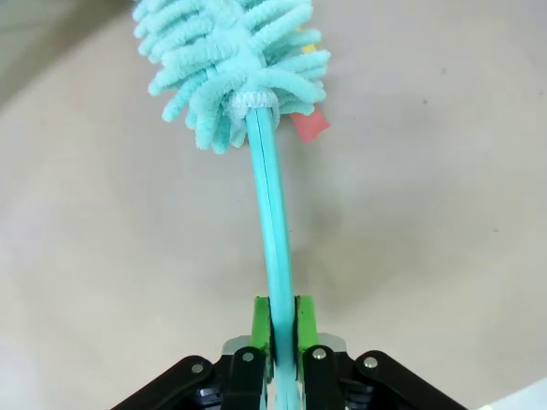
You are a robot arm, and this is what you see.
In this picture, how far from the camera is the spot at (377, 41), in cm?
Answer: 19.8 centimetres.
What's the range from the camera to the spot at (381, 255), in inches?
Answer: 8.9 inches.
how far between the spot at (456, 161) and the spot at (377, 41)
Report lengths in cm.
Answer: 9.3 centimetres.
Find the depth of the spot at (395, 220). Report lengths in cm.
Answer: 21.9 centimetres.
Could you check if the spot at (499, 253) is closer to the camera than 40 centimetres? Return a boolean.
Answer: True
